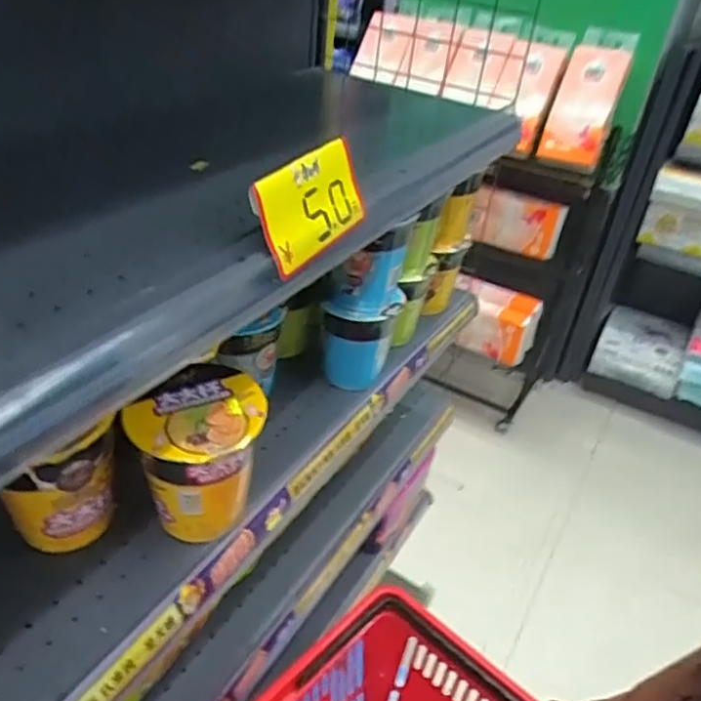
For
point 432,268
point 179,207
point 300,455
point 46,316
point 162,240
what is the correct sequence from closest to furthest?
point 46,316 → point 162,240 → point 179,207 → point 300,455 → point 432,268

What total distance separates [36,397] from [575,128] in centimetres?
156.3

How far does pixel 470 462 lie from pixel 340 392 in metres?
1.282

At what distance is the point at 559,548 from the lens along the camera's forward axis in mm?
2044

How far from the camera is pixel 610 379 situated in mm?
2129

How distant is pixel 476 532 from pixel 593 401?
0.637 metres

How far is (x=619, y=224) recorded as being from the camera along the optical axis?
6.026 ft

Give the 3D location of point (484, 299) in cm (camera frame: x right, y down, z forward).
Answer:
(41.5, -15.9, 195.4)

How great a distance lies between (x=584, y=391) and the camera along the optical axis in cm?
226.8

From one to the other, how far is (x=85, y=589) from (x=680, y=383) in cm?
187.7

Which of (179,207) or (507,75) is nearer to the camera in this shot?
(179,207)

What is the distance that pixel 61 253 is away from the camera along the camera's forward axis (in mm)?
437

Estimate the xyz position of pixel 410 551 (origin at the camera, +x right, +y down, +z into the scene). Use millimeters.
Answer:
(178, 594, 1885)

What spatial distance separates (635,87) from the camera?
4.966 feet

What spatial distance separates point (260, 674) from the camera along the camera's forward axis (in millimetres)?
779

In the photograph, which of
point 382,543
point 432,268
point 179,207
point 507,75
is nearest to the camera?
point 179,207

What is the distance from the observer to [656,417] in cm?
214.3

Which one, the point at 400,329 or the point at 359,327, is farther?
the point at 400,329

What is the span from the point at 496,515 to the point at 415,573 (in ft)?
1.036

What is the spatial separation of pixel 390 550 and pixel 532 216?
3.456 ft

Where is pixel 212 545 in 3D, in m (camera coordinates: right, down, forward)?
(-0.129, 0.182, 0.595)

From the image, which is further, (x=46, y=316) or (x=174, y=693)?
(x=174, y=693)

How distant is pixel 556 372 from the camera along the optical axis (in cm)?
226.2
